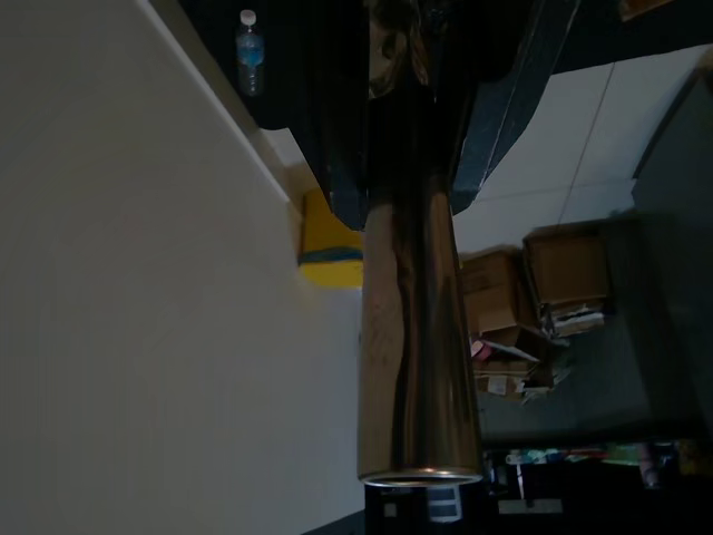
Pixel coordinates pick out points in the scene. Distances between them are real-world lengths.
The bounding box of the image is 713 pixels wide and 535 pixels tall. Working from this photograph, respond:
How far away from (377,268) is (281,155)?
48.32 inches

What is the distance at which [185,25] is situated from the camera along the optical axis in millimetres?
863

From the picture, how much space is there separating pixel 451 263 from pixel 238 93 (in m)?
1.093

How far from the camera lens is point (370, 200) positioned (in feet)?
0.260

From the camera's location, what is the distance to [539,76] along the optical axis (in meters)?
0.065

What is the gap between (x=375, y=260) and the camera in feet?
0.233

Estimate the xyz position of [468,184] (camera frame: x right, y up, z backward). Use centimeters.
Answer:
(2.0, 1.6, -8.0)

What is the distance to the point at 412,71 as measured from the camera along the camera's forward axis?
0.274ft

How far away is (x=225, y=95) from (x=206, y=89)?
67mm

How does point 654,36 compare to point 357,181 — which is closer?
point 357,181

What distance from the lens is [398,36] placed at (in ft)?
0.270

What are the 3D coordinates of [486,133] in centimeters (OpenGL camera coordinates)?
(2.1, 2.2, -7.1)

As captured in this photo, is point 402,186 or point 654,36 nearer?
point 402,186

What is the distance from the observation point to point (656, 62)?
98.0 cm

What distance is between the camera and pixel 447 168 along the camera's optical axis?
0.255ft

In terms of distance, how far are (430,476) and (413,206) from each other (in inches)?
1.60

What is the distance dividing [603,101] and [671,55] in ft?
0.507

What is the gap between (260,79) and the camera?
97.6 cm

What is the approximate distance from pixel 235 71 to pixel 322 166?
40.61 inches

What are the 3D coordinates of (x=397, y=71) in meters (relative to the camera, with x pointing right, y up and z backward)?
(0.008, 0.038, -0.083)
